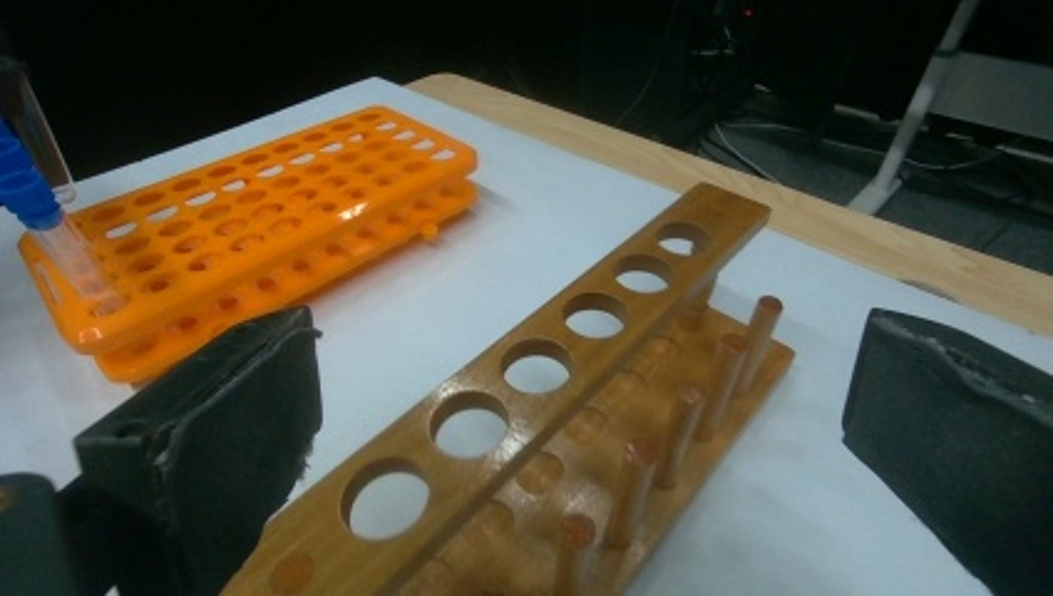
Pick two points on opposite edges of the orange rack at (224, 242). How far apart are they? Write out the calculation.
Real size ~ 24.1 cm
Edges: (55, 322), (454, 139)
Apparent size = sqrt((454 - 55)**2 + (322 - 139)**2) = 439 px
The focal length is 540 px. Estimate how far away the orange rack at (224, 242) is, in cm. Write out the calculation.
Distance = focal length * real size / apparent size = 540 * 24.1 / 439 = 29.6 cm
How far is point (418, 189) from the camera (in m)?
0.34
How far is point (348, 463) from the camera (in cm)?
14.8
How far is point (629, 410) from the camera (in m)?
0.24
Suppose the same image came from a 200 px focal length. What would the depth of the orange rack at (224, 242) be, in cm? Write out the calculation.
Distance = focal length * real size / apparent size = 200 * 24.1 / 439 = 11.0 cm
